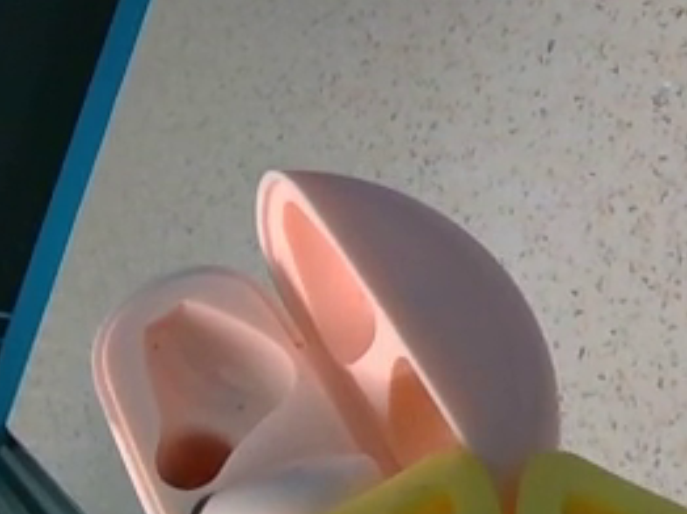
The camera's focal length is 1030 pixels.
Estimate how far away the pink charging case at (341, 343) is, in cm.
10.5
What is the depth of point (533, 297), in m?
0.384
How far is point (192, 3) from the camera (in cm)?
66.1
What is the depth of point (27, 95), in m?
0.741
